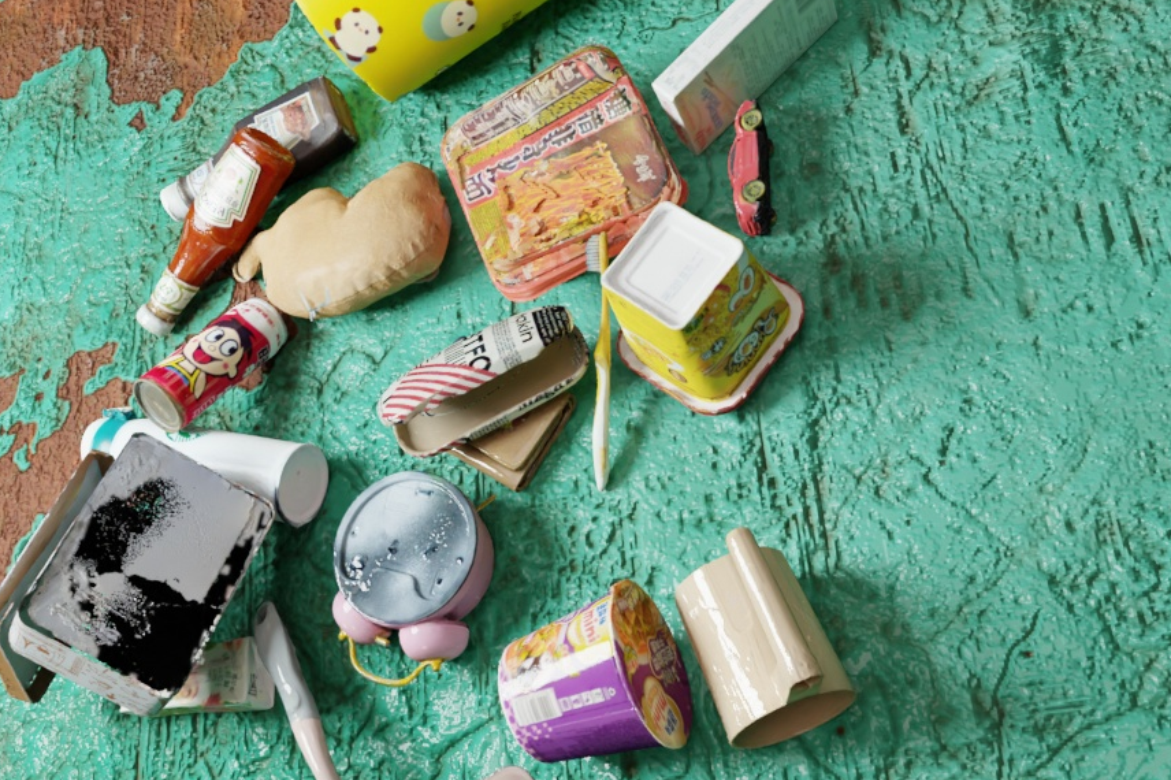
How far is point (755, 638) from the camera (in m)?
0.745
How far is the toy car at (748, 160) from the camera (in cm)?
95.1
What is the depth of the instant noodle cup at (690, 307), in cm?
88.7
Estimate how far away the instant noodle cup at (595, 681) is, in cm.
83.3
